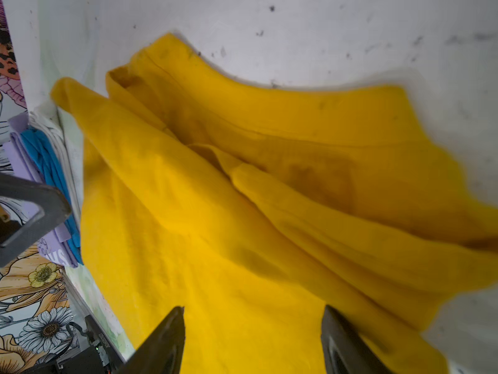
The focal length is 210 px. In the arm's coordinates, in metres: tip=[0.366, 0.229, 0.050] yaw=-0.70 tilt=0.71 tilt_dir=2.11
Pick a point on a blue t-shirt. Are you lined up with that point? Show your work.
Blue t-shirt: pixel (47, 162)
Going straight down, the gripper lands at: (272, 294)
Error right in the picture ≈ -0.384 m
Error up in the picture ≈ 0.044 m
Picture right, in the arm's axes = (cos(yaw), sin(yaw)) = (cos(-0.70), sin(-0.70)) = (0.765, -0.644)
Picture up, in the arm's axes = (-sin(yaw), cos(yaw)) = (0.644, 0.765)
Move = error right × picture right + error up × picture up = -0.384 × (0.765, -0.644) + 0.044 × (0.644, 0.765) = (-0.265, 0.281) m
New position = tip + move = (0.366, 0.229) + (-0.265, 0.281) = (0.101, 0.510) m
Distance to move = √((-0.265)² + 0.281²) = 0.386 m
Lined up (within 0.02 m)? 0.386 ≥ 0.02, so no
